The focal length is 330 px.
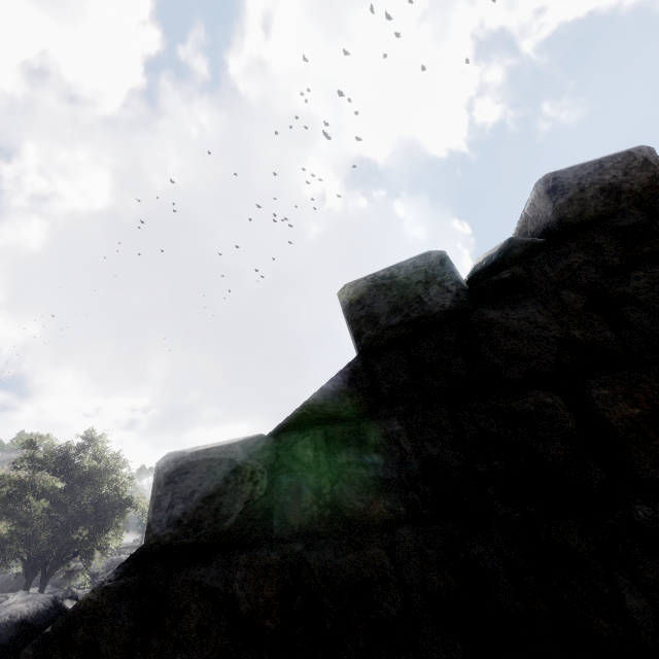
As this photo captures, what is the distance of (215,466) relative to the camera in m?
1.62

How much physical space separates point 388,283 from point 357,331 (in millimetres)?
333

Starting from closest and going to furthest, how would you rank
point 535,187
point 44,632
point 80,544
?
1. point 44,632
2. point 535,187
3. point 80,544

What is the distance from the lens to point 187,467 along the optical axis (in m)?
1.65

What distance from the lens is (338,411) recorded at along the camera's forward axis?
165cm

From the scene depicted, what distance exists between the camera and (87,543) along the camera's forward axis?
2292 centimetres

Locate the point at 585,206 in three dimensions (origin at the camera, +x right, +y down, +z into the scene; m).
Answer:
(1.44, -0.69, 1.86)

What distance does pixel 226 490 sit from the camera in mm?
1549

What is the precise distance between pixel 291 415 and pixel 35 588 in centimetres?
5014

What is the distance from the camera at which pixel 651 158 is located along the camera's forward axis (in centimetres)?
184

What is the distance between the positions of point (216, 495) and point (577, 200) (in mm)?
2483

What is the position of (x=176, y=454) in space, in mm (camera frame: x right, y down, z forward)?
(-797, 652, 1717)

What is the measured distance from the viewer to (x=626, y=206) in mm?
1808

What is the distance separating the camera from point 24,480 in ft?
66.2

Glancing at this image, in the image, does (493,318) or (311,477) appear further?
(493,318)

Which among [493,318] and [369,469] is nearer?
[369,469]

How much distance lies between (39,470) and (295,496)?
32533mm

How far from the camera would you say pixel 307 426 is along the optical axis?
165 cm

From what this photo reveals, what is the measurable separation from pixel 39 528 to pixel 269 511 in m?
28.0

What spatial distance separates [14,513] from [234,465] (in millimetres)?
27515

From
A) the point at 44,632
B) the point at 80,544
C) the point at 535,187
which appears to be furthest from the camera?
the point at 80,544

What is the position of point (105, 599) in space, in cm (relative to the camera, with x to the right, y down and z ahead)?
(-99, 120, 146)

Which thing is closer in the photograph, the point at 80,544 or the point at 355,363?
the point at 355,363
